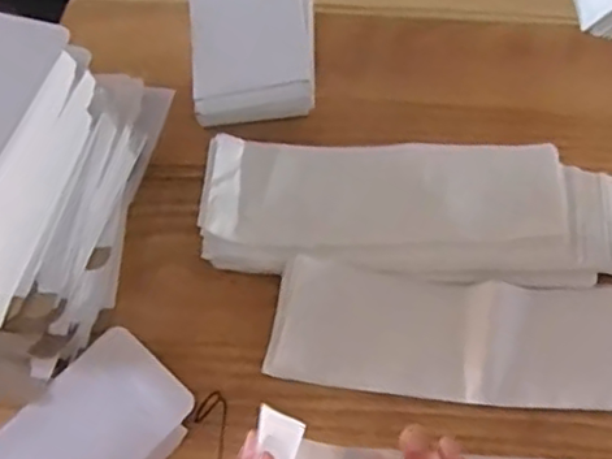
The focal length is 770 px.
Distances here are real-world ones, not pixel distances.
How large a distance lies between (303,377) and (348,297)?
6.1 cm

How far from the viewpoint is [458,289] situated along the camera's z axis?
0.52 metres

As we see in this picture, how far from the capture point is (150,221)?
0.60m

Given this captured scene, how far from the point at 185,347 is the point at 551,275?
259 mm

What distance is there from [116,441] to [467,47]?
1.316 feet

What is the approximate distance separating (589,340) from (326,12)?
346 mm

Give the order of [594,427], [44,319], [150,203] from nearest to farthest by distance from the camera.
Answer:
1. [594,427]
2. [44,319]
3. [150,203]

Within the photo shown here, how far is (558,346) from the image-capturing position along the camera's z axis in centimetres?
48.8

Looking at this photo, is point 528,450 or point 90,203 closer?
point 528,450

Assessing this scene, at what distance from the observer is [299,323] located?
524 millimetres

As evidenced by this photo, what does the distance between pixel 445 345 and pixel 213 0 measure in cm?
31.1

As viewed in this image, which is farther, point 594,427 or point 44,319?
point 44,319

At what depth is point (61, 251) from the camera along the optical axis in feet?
1.75

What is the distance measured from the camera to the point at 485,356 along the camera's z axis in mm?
494

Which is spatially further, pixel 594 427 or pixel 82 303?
pixel 82 303

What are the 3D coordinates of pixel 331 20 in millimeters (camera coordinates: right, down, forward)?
(22, -174, 640)

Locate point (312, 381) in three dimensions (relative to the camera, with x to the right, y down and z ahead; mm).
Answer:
(5, 100, 514)

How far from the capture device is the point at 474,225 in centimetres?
52.6

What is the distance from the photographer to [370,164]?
55.3 centimetres

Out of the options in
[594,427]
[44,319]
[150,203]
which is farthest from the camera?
[150,203]

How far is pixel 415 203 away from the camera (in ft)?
1.78

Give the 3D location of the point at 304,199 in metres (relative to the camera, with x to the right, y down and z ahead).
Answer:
(0.000, -0.021, 0.555)

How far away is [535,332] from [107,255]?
0.988 ft
